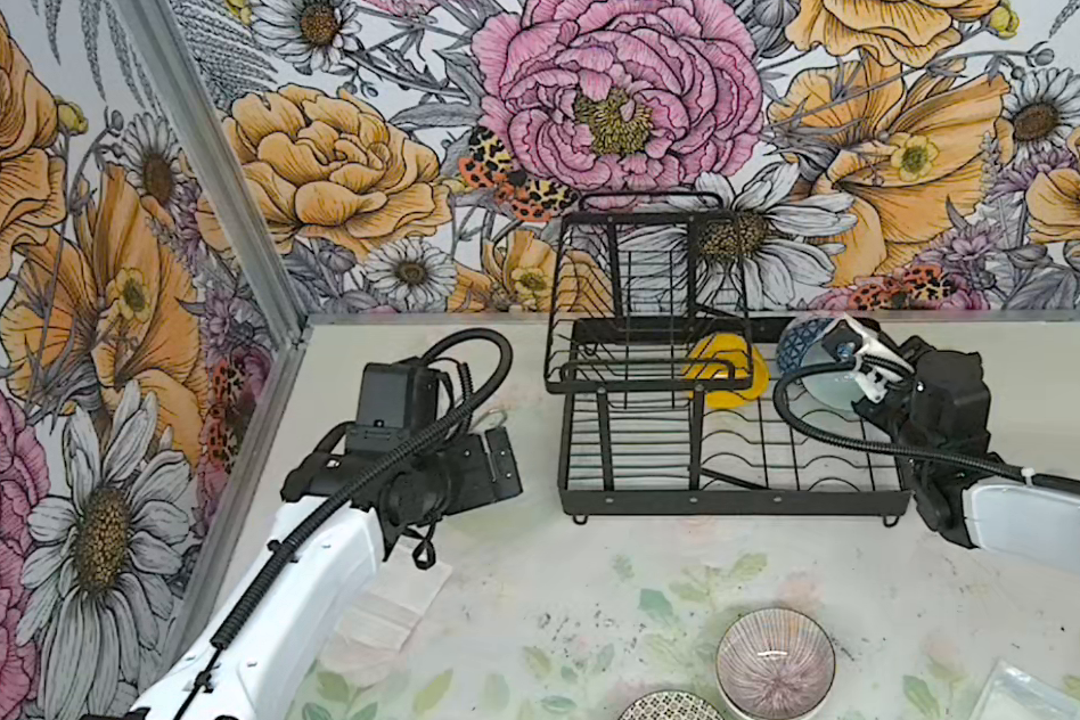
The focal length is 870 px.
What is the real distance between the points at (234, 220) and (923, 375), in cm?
87.6
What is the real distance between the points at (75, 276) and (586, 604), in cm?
60.3
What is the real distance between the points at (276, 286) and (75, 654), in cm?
54.9
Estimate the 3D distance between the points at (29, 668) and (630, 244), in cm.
79.7
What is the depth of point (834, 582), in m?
0.985
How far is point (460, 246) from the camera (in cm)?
118.8
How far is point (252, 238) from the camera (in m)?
1.135
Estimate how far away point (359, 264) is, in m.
1.216
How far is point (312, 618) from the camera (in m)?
0.517
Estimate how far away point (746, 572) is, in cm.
98.6
